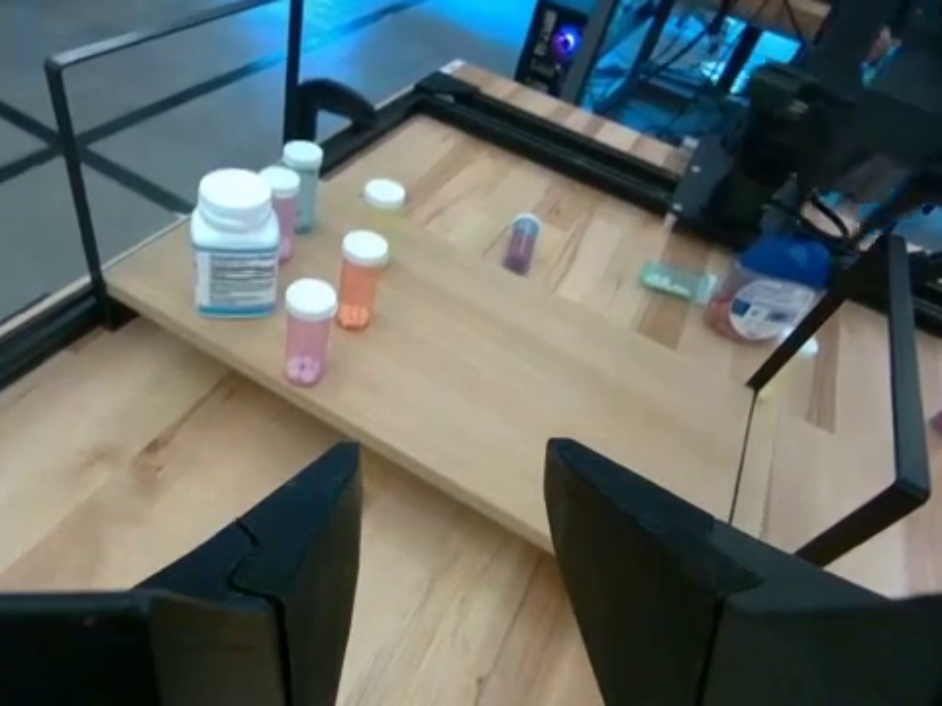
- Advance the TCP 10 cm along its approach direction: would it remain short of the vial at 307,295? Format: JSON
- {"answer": true}
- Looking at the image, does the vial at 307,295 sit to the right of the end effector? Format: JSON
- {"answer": false}
